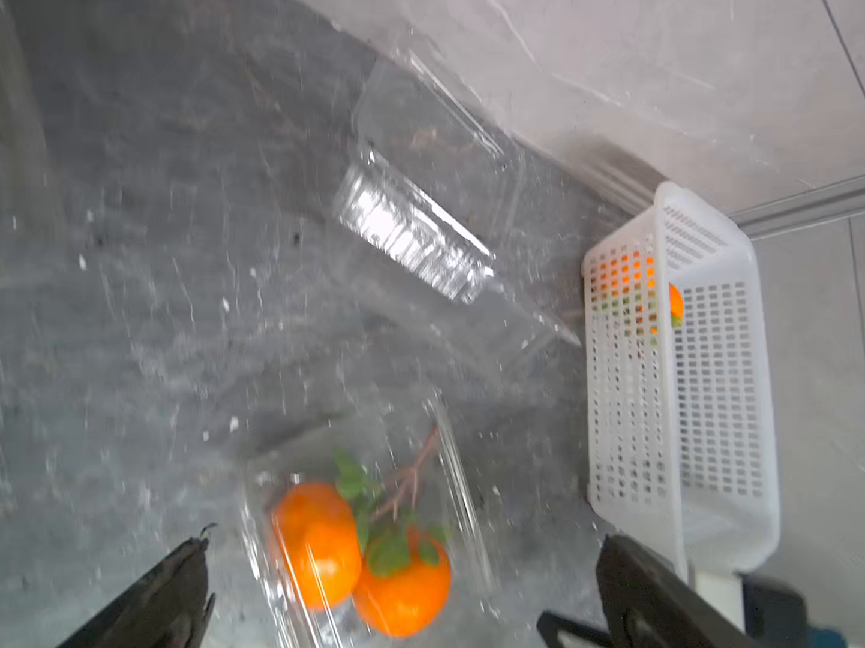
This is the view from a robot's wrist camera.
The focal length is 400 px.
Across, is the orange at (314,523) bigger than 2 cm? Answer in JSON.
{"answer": true}
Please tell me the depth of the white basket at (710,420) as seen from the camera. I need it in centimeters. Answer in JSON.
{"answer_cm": 52.2}
